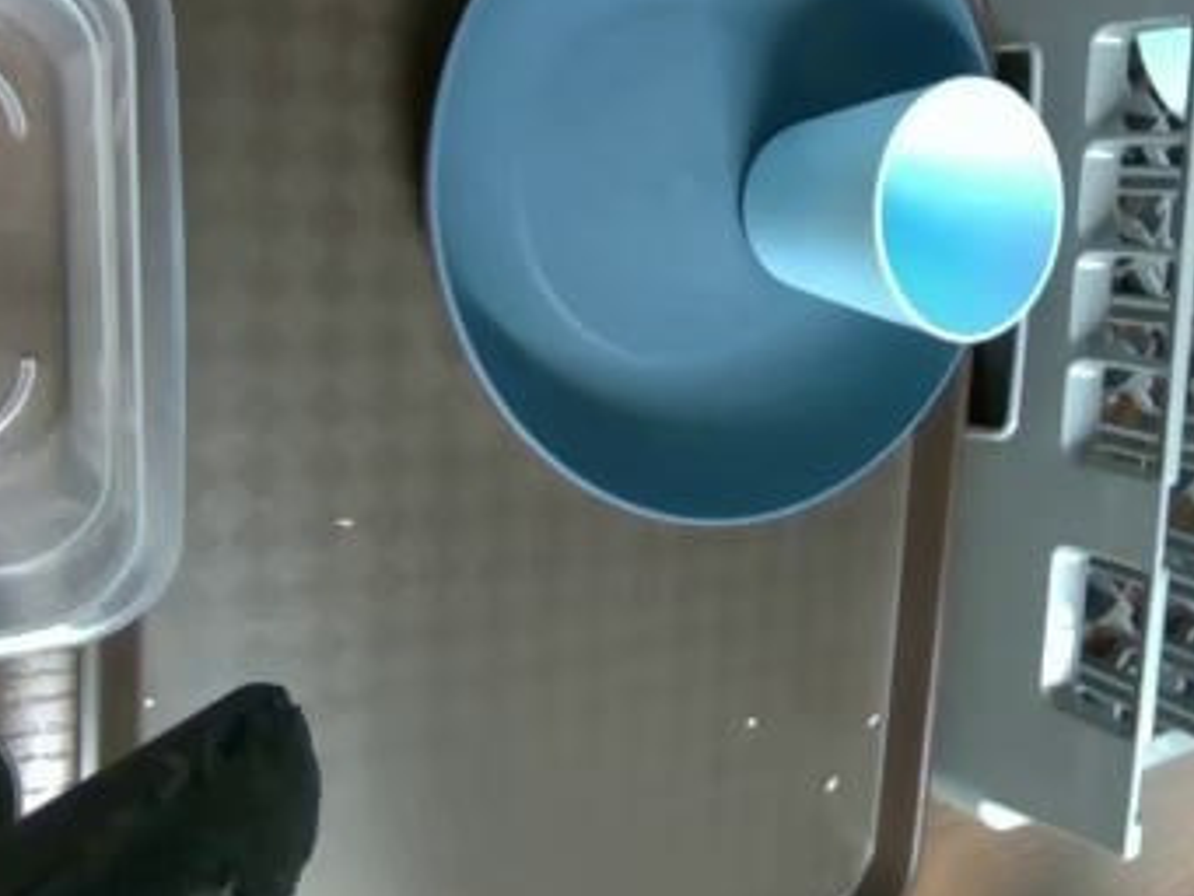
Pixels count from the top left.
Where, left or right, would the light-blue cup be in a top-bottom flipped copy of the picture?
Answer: Right.
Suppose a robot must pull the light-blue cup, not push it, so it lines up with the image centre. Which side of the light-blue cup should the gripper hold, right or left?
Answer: Left.
